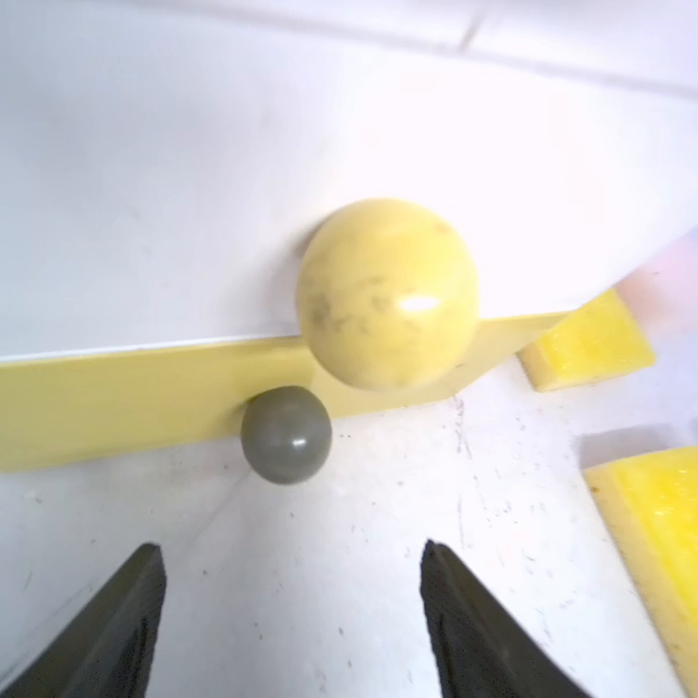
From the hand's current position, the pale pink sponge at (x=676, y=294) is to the right.
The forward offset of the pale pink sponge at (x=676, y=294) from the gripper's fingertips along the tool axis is 15.8cm.
